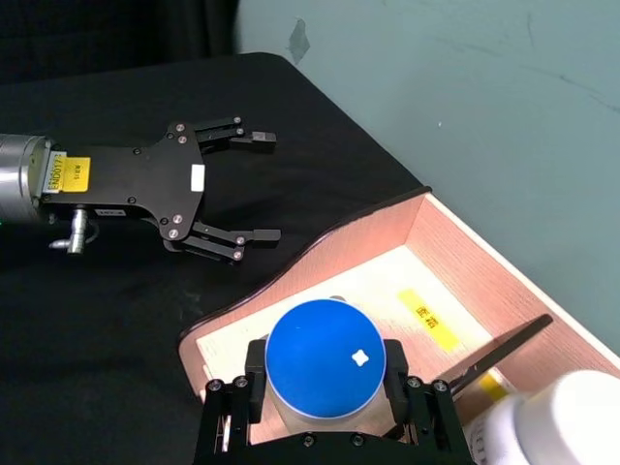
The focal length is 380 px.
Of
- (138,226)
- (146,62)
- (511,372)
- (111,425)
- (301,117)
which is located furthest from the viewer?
(146,62)

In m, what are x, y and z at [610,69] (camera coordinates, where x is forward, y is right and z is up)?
(0.291, 0.233, 0.126)

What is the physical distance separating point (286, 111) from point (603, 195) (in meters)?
0.419

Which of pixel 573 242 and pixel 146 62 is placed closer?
pixel 573 242

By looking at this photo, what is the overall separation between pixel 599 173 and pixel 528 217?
0.265ft

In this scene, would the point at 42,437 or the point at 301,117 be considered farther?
the point at 301,117

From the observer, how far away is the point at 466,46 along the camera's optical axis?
0.391 meters

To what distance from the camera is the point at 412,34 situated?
447mm

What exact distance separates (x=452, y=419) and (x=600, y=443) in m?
0.041

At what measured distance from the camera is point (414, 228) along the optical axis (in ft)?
0.943

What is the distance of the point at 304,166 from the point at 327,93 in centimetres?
20.4

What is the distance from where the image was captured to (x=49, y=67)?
2.305ft

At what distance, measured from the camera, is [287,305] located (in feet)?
0.844

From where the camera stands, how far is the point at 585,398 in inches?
4.67

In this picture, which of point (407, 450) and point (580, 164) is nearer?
point (407, 450)

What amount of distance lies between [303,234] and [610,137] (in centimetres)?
28.6

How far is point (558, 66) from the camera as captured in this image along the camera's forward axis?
0.322 metres

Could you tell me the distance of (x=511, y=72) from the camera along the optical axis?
359 mm

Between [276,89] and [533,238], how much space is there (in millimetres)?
445

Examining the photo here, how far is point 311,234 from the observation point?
1.384 ft

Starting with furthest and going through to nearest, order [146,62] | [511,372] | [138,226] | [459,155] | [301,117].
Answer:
[146,62]
[301,117]
[459,155]
[138,226]
[511,372]

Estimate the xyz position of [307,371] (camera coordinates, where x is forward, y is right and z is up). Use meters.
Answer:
(0.144, 0.000, -0.052)

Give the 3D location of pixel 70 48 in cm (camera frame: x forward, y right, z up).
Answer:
(70.8, -44.5, 34.5)
